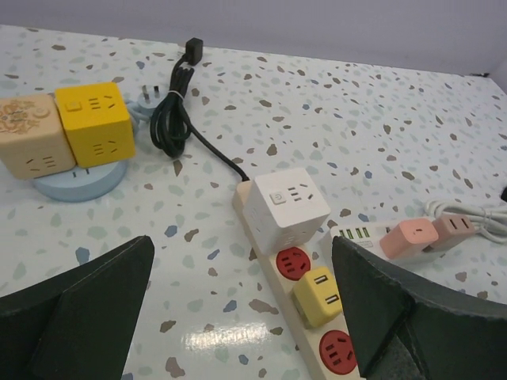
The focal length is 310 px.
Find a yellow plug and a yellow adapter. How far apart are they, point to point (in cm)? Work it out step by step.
Yellow plug: pixel (315, 296), depth ≈ 25.1 cm
Yellow adapter: pixel (93, 114), depth ≈ 29.5 cm
Difference in the image plane ≈ 26.0 cm
Depth difference = 29.5 − 25.1 = 4.4 cm
Total distance = √(difference in the image plane² + depth difference²) = √(26.0² + 4.4²) = 26.4 cm
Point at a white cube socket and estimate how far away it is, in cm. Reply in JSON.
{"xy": [286, 209], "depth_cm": 27.8}
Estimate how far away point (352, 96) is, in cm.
56.7
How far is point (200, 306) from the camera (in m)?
0.300
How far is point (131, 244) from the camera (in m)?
0.129
